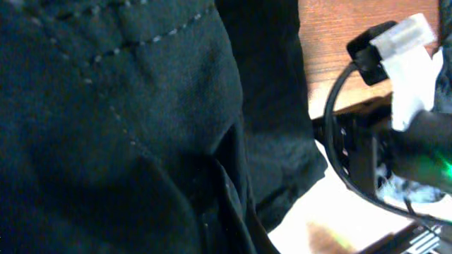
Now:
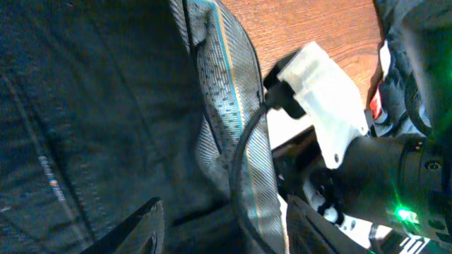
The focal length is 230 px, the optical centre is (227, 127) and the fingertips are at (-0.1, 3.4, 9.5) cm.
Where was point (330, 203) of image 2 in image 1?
[385, 160]
